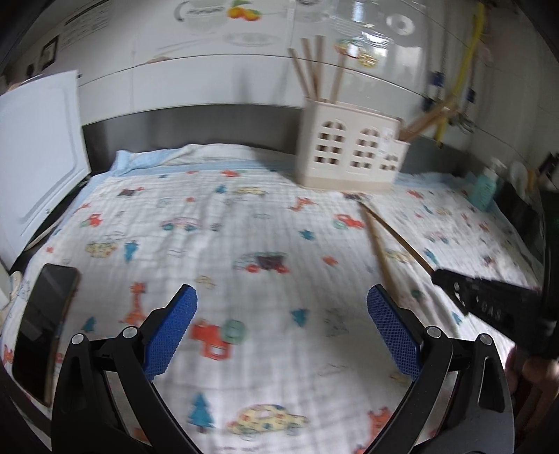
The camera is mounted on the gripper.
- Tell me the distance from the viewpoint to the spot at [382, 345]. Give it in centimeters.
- 14.9 centimeters
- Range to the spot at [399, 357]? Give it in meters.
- 0.066 meters
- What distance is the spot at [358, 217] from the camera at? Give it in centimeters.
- 29.8 centimeters
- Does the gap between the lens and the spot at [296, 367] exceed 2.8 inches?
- yes
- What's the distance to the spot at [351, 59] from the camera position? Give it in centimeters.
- 34.1 centimeters
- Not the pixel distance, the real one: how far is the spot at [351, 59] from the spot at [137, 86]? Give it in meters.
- 0.459 meters
